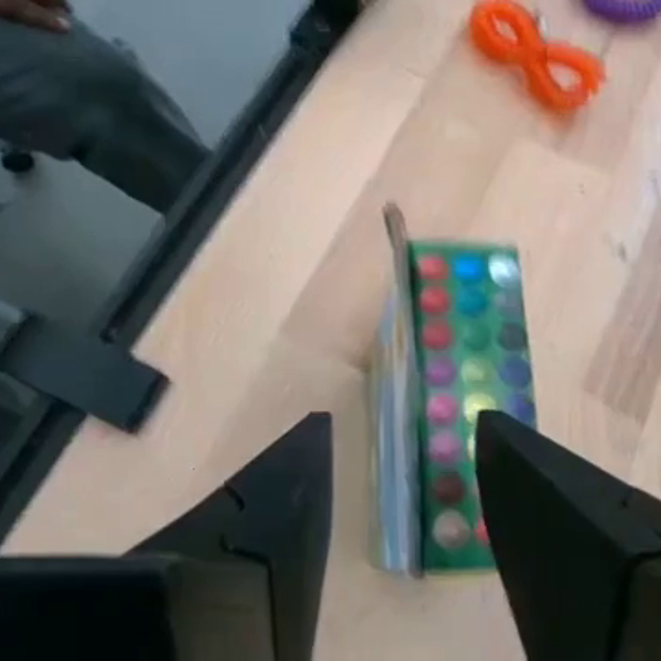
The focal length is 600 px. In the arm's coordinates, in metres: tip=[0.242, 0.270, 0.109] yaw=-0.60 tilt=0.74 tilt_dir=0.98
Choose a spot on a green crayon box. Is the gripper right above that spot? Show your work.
Green crayon box: pixel (461, 423)
Going straight down, the gripper lands at: (395, 450)
Offset right in the picture ≈ 0.014 m
Offset up in the picture ≈ 0.006 m
Picture right, in the arm's axes = (cos(yaw), sin(yaw)) = (cos(-0.60), sin(-0.60)) = (0.825, -0.565)
Picture up, in the arm's axes = (-sin(yaw), cos(yaw)) = (0.565, 0.825)
Move = offset right × picture right + offset up × picture up = 0.014 × (0.825, -0.565) + 0.006 × (0.565, 0.825) = (0.015, -0.003) m
New position = tip + move = (0.242, 0.270) + (0.015, -0.003) = (0.257, 0.267) m
Length of the move = √(0.015² + (-0.003)²) = 0.015 m
Lined up (within 0.02 m)? 0.015 < 0.02, so yes
